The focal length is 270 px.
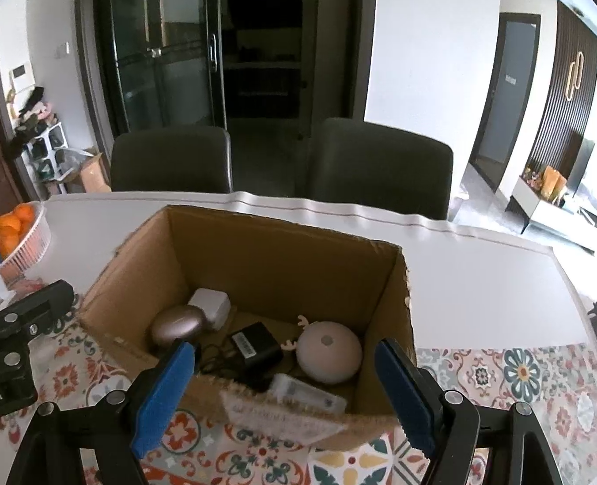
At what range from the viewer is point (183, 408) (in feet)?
0.78

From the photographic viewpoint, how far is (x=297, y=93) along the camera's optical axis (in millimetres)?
1429

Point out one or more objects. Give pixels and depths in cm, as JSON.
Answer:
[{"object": "bronze oval case", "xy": [175, 325], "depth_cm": 24.6}, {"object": "black power adapter", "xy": [255, 344], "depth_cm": 26.6}, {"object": "open cardboard box", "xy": [280, 247], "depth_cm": 24.9}, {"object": "white cube", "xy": [211, 302], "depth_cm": 30.0}]

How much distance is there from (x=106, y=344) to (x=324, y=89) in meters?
1.48

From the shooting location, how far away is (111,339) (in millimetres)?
137

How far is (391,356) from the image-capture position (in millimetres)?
93

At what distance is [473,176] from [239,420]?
330.2 centimetres

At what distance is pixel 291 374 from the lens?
269mm

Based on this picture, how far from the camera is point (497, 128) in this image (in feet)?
8.22

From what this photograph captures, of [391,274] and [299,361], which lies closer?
[391,274]

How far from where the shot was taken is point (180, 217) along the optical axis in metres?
0.25

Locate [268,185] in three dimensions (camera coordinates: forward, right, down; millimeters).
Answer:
(1971, -216, -423)

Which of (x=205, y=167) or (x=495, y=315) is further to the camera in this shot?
(x=205, y=167)

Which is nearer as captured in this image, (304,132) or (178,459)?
(178,459)

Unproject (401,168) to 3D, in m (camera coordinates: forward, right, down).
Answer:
(0.642, 0.261, -0.191)

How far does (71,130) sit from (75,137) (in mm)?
67

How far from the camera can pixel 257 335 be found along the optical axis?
27.6cm

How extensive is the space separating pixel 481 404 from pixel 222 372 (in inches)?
12.89
